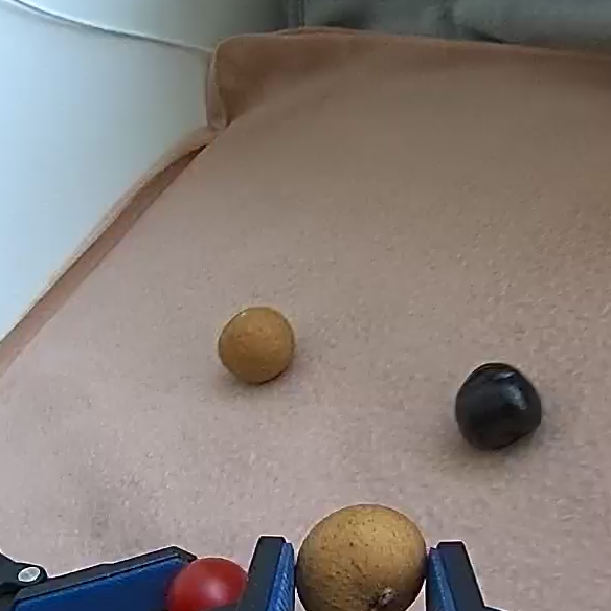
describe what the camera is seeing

A gripper with blue-lined jaws holds a brown round fruit over a pinkish fabric surface, with another brown fruit and a shiny black one lying on the fabric and a red round one near the left jaw.

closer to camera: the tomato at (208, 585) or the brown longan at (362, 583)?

The brown longan.

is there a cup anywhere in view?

No, there's no cup in view.

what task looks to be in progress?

picking up small round fruit

